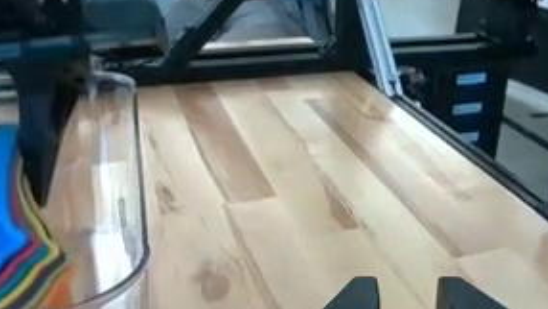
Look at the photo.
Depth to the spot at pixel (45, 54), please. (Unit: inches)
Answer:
The spot at pixel (45, 54) lies at roughly 12.7 inches from the camera.
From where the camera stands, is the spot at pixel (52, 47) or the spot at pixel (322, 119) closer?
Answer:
Of the two, the spot at pixel (52, 47) and the spot at pixel (322, 119), the one nearest the camera is the spot at pixel (52, 47).
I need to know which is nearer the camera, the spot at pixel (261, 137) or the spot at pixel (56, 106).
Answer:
For the spot at pixel (261, 137) versus the spot at pixel (56, 106), closer to the camera is the spot at pixel (56, 106).
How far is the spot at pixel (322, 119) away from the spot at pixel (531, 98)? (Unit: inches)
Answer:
The straight-line distance between the spot at pixel (322, 119) and the spot at pixel (531, 98) is 114.9 inches.
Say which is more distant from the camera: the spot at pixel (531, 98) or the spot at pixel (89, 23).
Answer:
Between the spot at pixel (89, 23) and the spot at pixel (531, 98), the one that lies farther from the camera is the spot at pixel (531, 98).
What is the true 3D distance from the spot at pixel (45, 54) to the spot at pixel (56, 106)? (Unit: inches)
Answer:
The Euclidean distance from the spot at pixel (45, 54) to the spot at pixel (56, 106) measures 1.1 inches.
